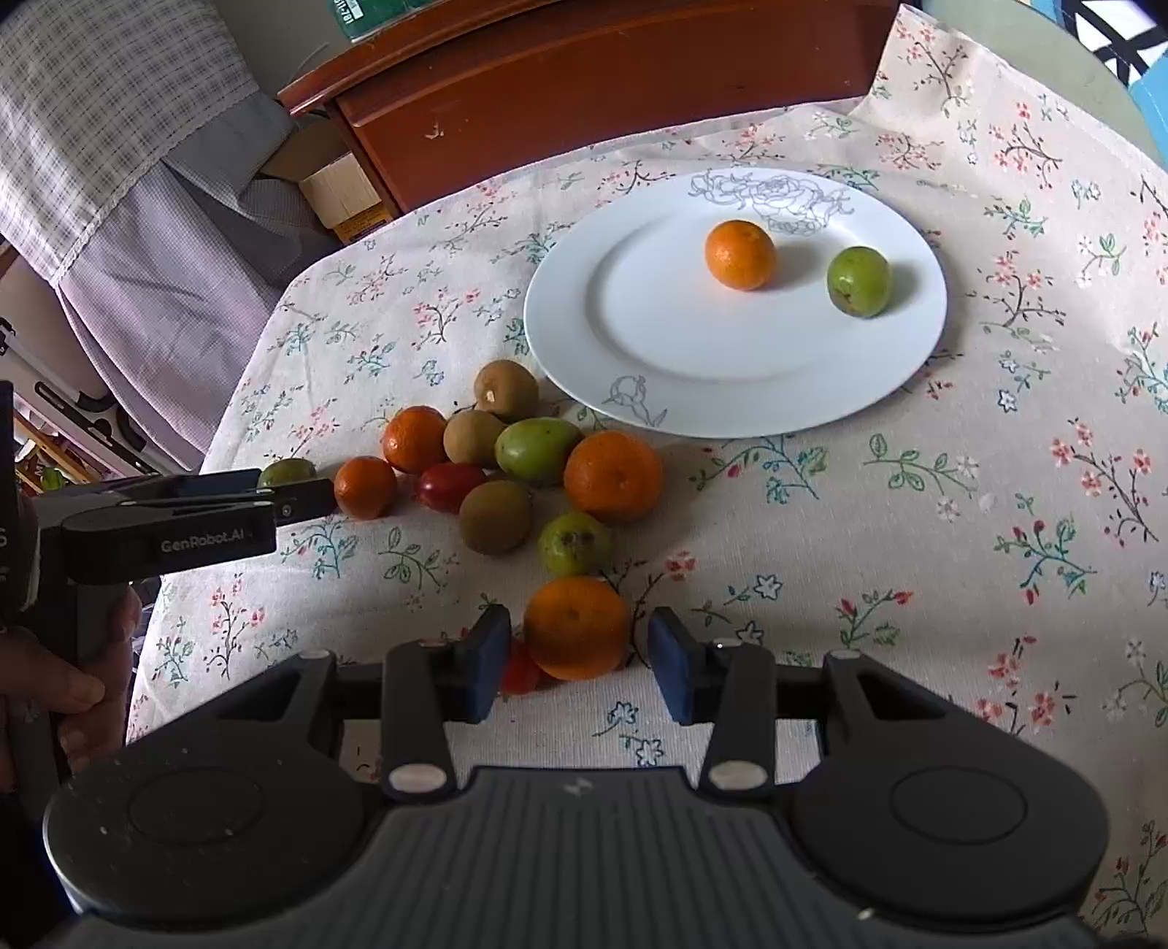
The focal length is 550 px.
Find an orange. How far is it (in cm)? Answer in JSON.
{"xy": [577, 628], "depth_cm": 15.3}
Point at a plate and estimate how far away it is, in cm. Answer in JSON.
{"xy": [658, 344], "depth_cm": 23.1}
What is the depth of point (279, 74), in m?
0.545
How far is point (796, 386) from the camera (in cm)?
19.1
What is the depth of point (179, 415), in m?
0.543
